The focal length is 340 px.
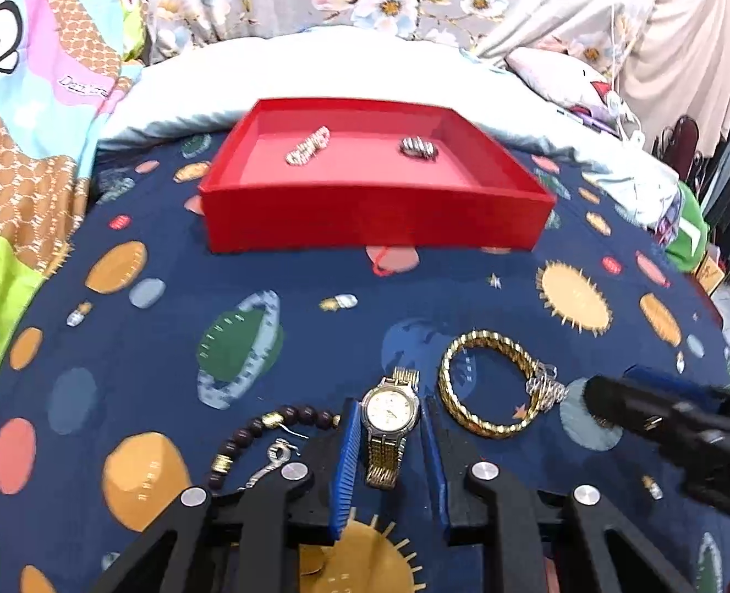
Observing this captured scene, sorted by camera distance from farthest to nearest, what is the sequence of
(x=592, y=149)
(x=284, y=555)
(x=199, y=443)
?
(x=592, y=149) → (x=199, y=443) → (x=284, y=555)

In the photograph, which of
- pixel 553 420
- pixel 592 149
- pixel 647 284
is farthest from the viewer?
pixel 592 149

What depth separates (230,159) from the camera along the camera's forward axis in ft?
0.788

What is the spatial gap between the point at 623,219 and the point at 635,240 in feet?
0.183

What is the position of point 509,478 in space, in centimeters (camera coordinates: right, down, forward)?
(3.5, 4.4, 6.8)

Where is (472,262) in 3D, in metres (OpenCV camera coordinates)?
(0.075, -0.024, 0.229)

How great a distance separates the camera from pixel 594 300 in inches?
8.62

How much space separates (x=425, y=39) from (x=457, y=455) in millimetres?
1301

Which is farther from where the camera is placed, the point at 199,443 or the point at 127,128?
the point at 127,128

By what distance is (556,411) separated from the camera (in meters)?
0.155

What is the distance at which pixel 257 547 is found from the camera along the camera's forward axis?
4.9 centimetres

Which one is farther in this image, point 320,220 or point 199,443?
point 320,220

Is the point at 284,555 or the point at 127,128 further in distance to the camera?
the point at 127,128

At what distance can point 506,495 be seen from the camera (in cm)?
6.2

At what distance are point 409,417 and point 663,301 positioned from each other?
30.7 cm

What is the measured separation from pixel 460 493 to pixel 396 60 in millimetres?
1010

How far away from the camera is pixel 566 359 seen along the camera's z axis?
0.179 metres

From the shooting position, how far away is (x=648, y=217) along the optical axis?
0.498 metres

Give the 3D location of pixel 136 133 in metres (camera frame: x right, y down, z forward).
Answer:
(-0.300, -0.217, 0.330)

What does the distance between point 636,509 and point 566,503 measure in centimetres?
13.0

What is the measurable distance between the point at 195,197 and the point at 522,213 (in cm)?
26.7

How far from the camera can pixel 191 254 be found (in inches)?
8.34

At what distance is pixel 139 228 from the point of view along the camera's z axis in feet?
0.762
